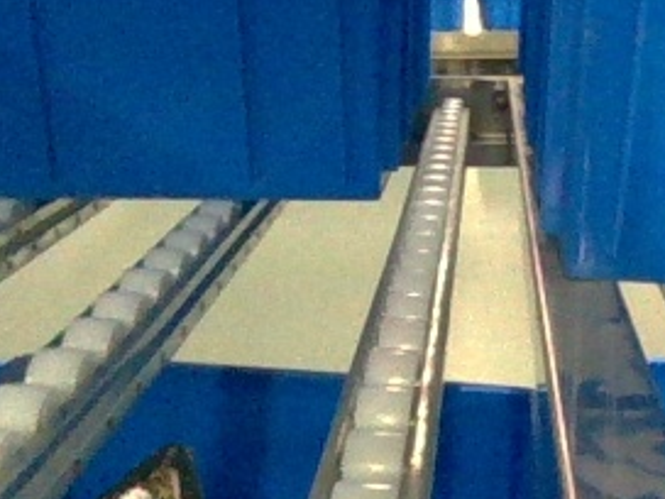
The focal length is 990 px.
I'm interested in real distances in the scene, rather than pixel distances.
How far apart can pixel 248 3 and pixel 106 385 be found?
0.28 metres

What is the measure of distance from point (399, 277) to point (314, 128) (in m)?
0.14

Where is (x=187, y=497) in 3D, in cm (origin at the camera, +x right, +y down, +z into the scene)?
(-1.4, 2.4, 10.1)

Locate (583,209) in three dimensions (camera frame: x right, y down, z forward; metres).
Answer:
(0.112, -0.018, 0.431)

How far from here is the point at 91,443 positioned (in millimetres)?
462

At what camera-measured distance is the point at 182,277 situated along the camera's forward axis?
0.59 metres

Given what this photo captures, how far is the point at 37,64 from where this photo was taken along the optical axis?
2.239 feet

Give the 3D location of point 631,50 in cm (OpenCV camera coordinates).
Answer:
(12.4, -8.4, 39.9)

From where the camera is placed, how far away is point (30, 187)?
713mm

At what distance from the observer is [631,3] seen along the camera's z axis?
39.1 centimetres

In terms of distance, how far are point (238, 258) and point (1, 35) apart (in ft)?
0.67

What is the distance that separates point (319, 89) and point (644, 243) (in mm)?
302

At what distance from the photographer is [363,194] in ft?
2.28

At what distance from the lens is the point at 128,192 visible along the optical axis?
711 mm

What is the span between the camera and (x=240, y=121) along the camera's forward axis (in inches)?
26.87

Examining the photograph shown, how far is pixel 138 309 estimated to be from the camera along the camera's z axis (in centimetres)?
52.1
